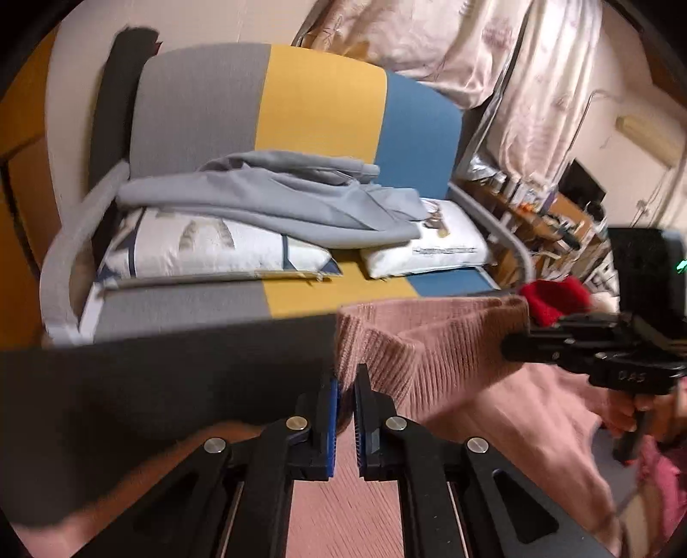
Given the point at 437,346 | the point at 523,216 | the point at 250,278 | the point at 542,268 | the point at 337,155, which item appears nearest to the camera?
the point at 437,346

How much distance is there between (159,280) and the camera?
42.2 centimetres

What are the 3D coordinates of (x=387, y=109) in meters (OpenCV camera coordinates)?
(0.144, -0.601, 0.676)

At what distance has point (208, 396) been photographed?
18.0 cm

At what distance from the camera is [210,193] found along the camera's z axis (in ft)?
1.60

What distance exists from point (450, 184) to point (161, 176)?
1.05 m

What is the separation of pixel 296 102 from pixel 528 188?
4.258ft

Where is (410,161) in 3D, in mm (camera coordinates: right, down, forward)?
(236, -470, 809)

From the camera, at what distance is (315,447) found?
2.77 inches

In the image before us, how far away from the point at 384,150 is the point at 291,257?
1.681ft

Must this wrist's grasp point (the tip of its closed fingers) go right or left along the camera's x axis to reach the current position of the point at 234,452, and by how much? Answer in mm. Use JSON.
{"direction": "left", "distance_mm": 33}

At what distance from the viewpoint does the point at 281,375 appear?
0.707 ft

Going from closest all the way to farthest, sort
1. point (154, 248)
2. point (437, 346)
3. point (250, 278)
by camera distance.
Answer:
1. point (437, 346)
2. point (154, 248)
3. point (250, 278)

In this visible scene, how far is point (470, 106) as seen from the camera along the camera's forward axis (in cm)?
82.7

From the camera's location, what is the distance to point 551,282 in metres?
0.38

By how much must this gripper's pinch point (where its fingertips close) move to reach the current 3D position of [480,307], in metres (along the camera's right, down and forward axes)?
(0.091, -0.027, 0.025)

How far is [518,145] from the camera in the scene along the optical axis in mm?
1069

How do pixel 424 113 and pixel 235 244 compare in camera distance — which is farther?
pixel 424 113

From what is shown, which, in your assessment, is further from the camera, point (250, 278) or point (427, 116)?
point (427, 116)

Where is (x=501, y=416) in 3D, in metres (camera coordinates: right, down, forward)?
(0.172, 0.131, 0.224)

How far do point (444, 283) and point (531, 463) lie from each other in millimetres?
600

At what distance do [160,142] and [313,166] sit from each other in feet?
1.46

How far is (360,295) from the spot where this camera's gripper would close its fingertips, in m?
0.47

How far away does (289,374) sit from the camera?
218 mm

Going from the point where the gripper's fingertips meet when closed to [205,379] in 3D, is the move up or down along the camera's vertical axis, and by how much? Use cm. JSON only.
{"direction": "down", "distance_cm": 3.5}

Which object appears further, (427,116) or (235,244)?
(427,116)

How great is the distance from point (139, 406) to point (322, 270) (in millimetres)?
451
